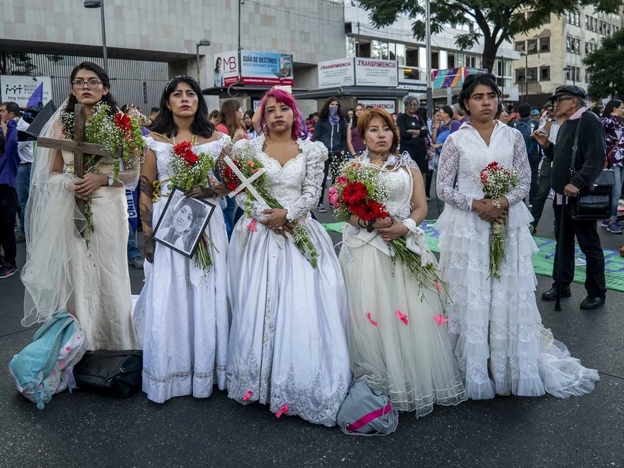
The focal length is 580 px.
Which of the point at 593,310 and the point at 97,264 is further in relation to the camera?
the point at 593,310

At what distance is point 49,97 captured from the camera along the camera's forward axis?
77.8ft

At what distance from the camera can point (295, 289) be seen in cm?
377

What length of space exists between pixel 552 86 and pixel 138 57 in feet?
158

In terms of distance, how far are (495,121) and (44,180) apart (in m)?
3.34

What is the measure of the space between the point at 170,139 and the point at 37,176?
1060mm

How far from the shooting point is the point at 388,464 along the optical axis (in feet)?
10.4

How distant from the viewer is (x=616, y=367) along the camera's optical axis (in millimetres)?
4411

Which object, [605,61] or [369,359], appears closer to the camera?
[369,359]

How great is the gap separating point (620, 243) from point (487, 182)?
6.01m

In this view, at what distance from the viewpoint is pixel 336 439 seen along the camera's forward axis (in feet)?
11.2

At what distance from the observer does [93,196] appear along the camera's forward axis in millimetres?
4323

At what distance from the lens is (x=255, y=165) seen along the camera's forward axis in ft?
12.9

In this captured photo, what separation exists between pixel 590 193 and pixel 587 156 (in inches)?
14.5

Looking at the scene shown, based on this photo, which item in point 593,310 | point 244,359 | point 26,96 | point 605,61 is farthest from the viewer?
point 605,61

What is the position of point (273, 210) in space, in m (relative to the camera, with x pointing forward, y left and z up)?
(3.85, 0.26, 0.16)

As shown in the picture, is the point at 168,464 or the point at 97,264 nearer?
the point at 168,464

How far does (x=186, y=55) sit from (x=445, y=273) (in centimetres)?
2920

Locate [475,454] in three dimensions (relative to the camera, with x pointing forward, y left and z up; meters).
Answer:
(3.26, -0.91, -1.23)

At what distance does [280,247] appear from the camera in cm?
392

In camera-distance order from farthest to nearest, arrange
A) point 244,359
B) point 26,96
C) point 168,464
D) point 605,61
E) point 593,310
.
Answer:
point 605,61 → point 26,96 → point 593,310 → point 244,359 → point 168,464

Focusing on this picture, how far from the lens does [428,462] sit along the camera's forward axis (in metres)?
3.18

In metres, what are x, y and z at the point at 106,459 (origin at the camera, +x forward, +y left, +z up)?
(3.26, 1.17, -1.28)
